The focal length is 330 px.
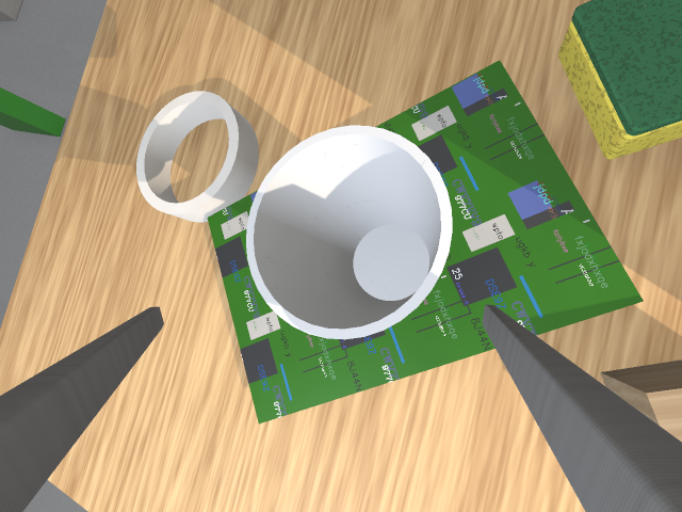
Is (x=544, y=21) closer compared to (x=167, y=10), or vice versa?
(x=544, y=21)

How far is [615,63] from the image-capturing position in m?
0.147

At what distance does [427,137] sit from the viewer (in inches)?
7.30

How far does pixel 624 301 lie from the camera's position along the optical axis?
0.475ft

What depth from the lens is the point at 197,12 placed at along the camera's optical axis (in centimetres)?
28.9

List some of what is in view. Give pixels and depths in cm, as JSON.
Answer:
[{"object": "book", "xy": [492, 257], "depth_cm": 16.5}, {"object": "cup", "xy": [348, 232], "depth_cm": 17.1}]

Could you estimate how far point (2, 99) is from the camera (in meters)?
1.323

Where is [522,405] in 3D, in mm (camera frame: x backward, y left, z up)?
(-166, -90, -75)

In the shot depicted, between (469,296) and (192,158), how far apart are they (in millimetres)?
230

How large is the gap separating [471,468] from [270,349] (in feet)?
0.407

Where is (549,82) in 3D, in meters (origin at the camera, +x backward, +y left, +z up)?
(-0.185, -0.115, 0.096)

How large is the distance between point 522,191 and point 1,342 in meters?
0.448

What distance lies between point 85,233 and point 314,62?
245 millimetres

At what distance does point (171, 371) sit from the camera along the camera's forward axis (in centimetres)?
24.2

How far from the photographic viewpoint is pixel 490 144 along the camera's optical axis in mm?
173

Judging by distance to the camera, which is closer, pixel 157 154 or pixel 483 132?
pixel 483 132

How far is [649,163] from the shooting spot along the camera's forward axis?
0.536 feet

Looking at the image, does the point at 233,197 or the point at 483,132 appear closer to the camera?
the point at 483,132
